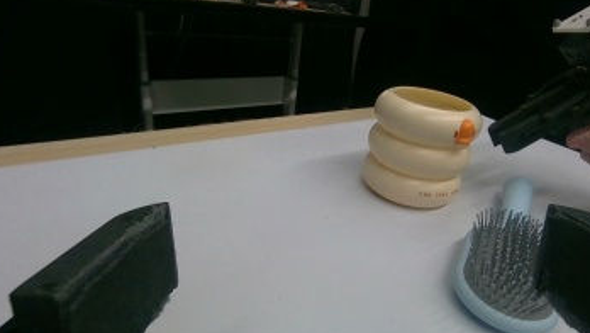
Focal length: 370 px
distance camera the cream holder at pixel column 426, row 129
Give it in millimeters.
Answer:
321
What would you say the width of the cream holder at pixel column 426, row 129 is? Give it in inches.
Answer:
3.8
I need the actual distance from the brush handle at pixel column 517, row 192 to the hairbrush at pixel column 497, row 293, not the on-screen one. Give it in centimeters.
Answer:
17.2
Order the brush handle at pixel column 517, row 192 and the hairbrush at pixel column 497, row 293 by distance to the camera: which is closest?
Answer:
hairbrush
